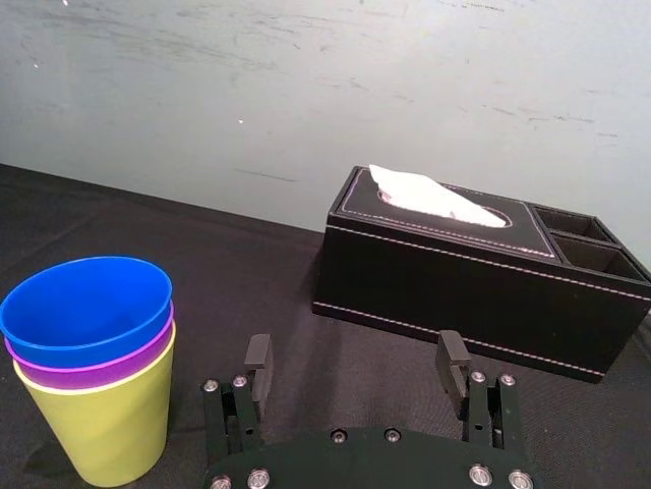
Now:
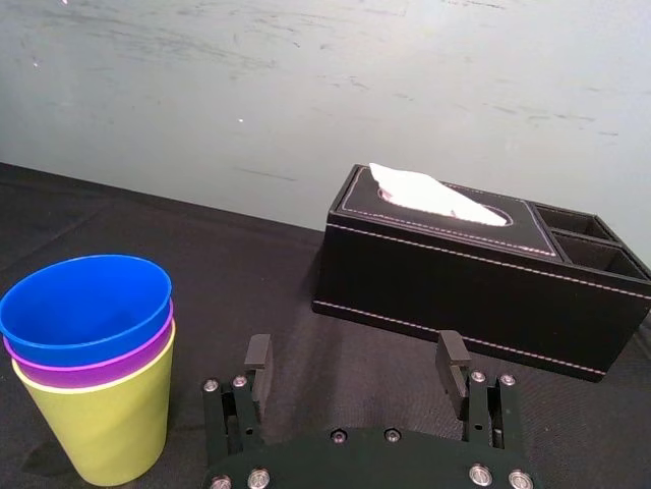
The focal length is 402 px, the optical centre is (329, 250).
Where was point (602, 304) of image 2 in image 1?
[601, 305]
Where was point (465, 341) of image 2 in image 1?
[465, 342]
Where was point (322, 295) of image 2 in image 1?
[322, 297]
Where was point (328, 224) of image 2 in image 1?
[327, 226]
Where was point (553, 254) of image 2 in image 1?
[552, 255]
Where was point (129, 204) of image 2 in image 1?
[129, 205]
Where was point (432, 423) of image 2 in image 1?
[432, 424]
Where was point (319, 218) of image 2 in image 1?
[319, 219]
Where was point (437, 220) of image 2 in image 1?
[437, 221]
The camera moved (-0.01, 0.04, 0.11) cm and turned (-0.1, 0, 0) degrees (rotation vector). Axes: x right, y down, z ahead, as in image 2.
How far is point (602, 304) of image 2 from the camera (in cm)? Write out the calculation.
Same point in image 1: (601, 305)
Lens distortion: small
Corrected for the turn = (601, 305) rotated by (0.1, 0, 0) degrees = (601, 304)
Disparity in x = 601 - 602 = -1 px, too small to triangulate
Estimated depth ≈ 28.4 cm
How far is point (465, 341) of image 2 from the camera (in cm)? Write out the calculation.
Same point in image 1: (465, 342)
Lens distortion: small
Corrected for the turn = (465, 342) rotated by (0.1, 0, 0) degrees = (465, 341)
Disparity in x = 465 - 465 = 0 px, too small to triangulate
Estimated depth ≈ 32.6 cm
